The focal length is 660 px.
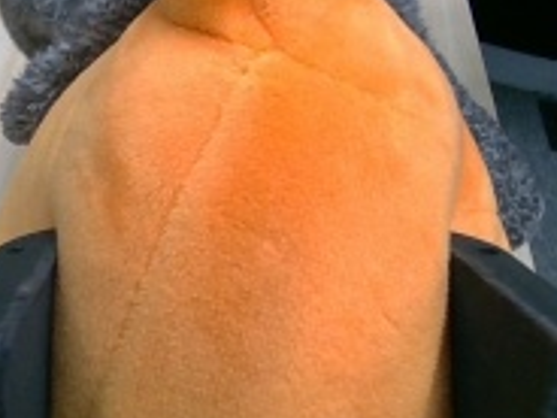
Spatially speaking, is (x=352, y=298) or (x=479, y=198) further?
(x=479, y=198)

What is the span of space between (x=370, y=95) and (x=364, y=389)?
0.040m

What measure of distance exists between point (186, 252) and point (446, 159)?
4.1 centimetres

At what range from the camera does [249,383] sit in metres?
0.077

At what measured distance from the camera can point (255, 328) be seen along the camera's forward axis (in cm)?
7.9

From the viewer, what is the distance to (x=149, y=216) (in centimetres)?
8.3

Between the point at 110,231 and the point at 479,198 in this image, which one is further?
the point at 479,198

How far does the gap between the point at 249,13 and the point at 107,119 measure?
0.025 metres

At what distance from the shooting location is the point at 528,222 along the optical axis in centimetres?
21.3

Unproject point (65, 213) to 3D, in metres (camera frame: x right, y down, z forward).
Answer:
(-0.030, 0.001, 0.089)

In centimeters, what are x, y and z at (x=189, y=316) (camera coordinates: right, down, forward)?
(-1.1, 1.3, 7.9)

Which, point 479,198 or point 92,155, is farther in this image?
point 479,198

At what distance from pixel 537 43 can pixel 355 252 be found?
136.9cm

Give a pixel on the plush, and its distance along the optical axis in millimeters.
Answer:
(255, 143), 87 millimeters

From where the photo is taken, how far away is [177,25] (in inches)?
3.83

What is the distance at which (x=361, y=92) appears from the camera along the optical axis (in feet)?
0.310

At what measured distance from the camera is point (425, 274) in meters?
0.089

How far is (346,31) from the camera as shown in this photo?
9.6cm
